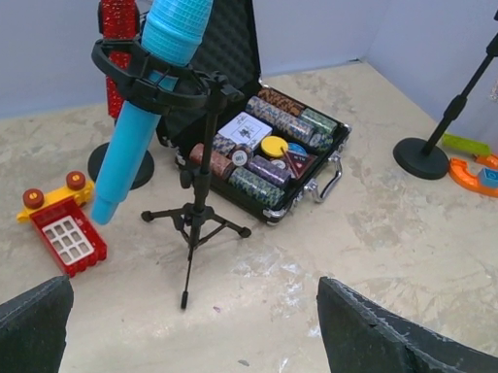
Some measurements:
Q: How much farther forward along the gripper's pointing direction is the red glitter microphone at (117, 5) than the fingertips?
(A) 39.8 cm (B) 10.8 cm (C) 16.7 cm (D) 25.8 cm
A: (A)
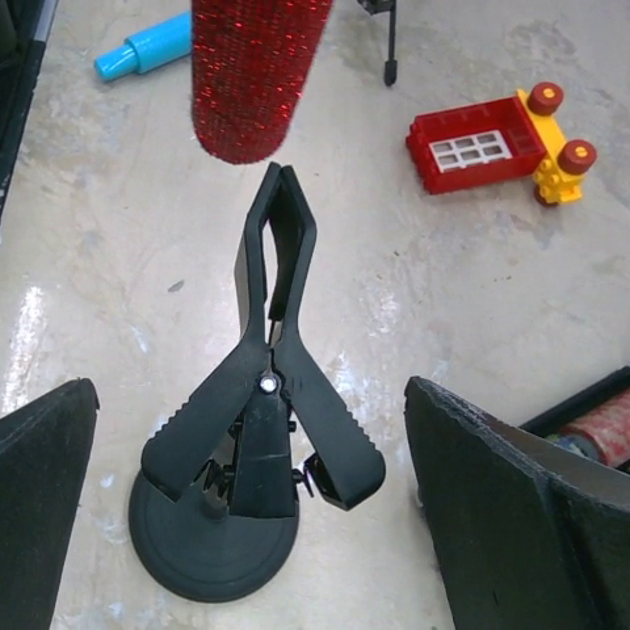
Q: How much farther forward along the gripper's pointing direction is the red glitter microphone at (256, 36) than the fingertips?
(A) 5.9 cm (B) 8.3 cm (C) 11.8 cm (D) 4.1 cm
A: (B)
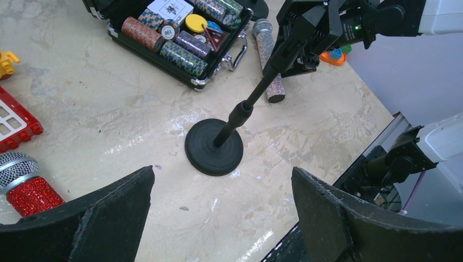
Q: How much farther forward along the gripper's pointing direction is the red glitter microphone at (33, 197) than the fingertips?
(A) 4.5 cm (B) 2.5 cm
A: (A)
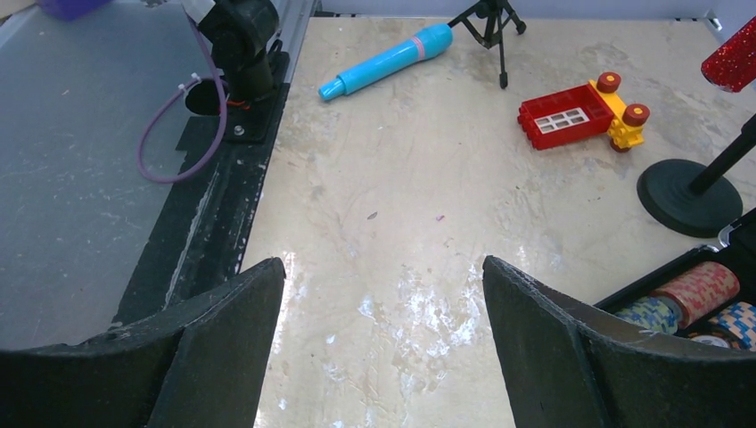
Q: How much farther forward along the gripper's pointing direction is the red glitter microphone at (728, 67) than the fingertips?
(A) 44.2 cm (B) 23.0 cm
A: (B)
